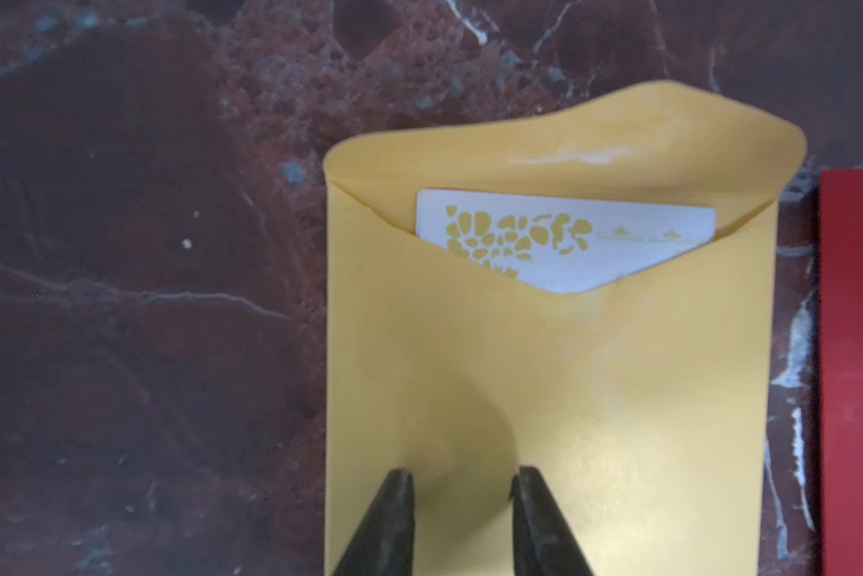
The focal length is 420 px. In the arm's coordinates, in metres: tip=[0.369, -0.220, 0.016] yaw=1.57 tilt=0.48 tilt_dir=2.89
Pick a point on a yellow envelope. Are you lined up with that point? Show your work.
Yellow envelope: at (548, 399)
Where the gripper would land: (461, 481)
Gap right in the image: about 0.021 m
Gap up in the image: about 0.018 m
Image right, in the arm's axes = (cos(yaw), sin(yaw)) = (cos(1.57), sin(1.57)) = (0.001, 1.000)
Image up, in the arm's axes = (-sin(yaw), cos(yaw)) = (-1.000, 0.001)
Move = gap right * image right + gap up * image up = 0.021 * (0.001, 1.000) + 0.018 * (-1.000, 0.001) = (-0.018, 0.021) m
Target = tip + move = (0.369, -0.220) + (-0.018, 0.021) = (0.351, -0.199) m
Distance to move = sqrt((-0.018)^2 + 0.021^2) = 0.028 m
Lined up (within 0.02 m)? 0.028 >= 0.02, so no
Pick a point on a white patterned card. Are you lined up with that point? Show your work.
White patterned card: at (566, 242)
Where the gripper would land: (461, 481)
Gap right in the image: about 0.025 m
Gap up in the image: about 0.052 m
Image right, in the arm's axes = (cos(yaw), sin(yaw)) = (cos(1.57), sin(1.57)) = (0.001, 1.000)
Image up, in the arm's axes = (-sin(yaw), cos(yaw)) = (-1.000, 0.001)
Move = gap right * image right + gap up * image up = 0.025 * (0.001, 1.000) + 0.052 * (-1.000, 0.001) = (-0.052, 0.025) m
Target = tip + move = (0.369, -0.220) + (-0.052, 0.025) = (0.317, -0.195) m
Distance to move = sqrt((-0.052)^2 + 0.025^2) = 0.058 m
Lined up (within 0.02 m)? 0.058 >= 0.02, so no
